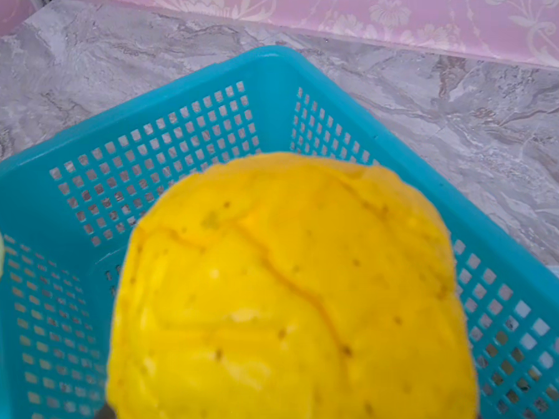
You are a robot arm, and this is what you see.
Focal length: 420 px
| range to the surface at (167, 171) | 367 mm |
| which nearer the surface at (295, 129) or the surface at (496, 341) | the surface at (496, 341) |
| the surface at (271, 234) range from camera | 65 mm |
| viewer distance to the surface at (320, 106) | 325 mm |
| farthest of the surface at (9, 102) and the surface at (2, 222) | the surface at (9, 102) |
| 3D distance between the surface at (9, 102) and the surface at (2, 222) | 296 mm |
